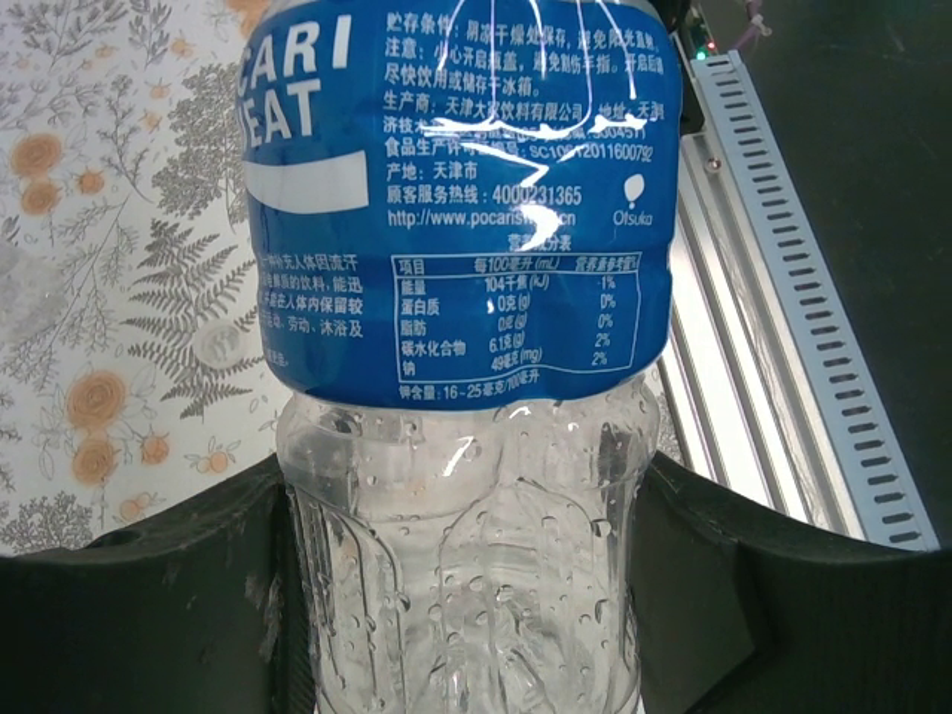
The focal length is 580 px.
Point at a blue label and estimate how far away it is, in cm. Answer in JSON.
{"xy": [461, 164], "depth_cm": 6.4}
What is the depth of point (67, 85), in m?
0.47
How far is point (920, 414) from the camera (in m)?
0.36
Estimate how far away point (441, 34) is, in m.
0.06
